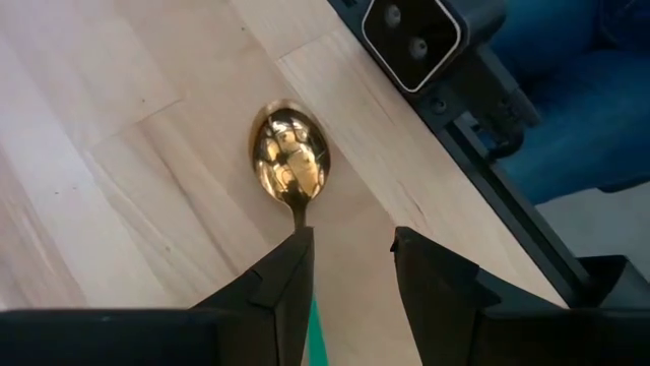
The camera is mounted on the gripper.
Going 18 mm along the direction the fingers point: short of the spoon at (289, 162) still? (Y/N)

Y

The spoon at (289, 162) — how much sideways and how much up or down to line up, in mm? Number only. Positive means left and up.

25, 20

